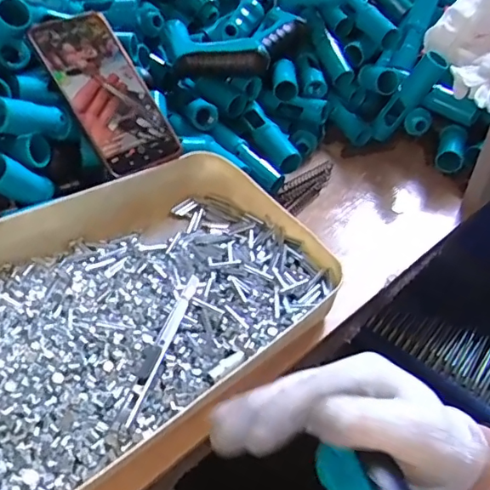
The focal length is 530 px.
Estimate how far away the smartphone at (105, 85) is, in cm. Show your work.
Opposite edges: (59, 19), (150, 168)
Real size parallel to the image plane ≈ 16.7 cm
Apparent size = √((150 - 59)² + (168 - 19)²) = 175 px
Distance = focal length × real size / apparent size = 530 × 16.7 / 175 = 50.6 cm
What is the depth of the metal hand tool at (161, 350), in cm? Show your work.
Opposite edges: (194, 275), (123, 423)
Real size parallel to the image plane ≈ 11.8 cm
Apparent size = √((194 - 123)² + (423 - 275)²) = 164 px
Distance = focal length × real size / apparent size = 530 × 11.8 / 164 = 38.1 cm
